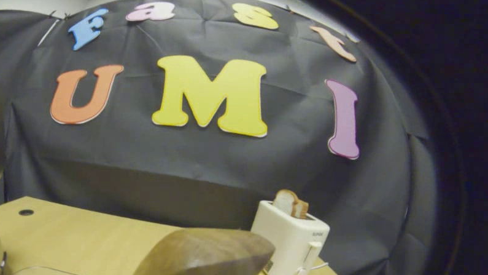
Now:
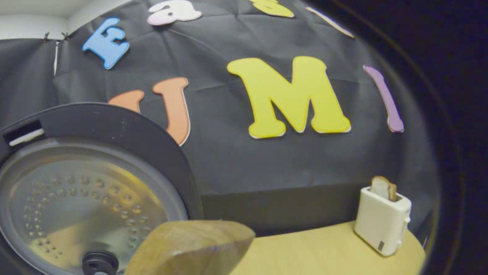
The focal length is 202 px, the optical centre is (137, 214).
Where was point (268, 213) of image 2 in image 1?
[148, 196]
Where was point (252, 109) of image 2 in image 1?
[162, 98]
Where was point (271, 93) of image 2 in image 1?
[186, 87]
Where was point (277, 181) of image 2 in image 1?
[163, 165]
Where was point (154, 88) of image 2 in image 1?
[96, 70]
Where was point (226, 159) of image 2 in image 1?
[122, 137]
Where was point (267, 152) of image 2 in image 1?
[164, 139]
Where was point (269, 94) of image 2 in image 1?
[184, 87]
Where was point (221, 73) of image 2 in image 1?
[152, 65]
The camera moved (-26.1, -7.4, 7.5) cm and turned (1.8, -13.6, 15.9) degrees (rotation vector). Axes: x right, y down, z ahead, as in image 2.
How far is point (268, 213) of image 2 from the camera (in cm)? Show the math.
In image 1: (148, 196)
Lens distortion: too large to triangulate
Depth ~ 56.8 cm
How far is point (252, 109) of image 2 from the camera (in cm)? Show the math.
In image 1: (162, 98)
Lens distortion: too large to triangulate
Depth ~ 47.8 cm
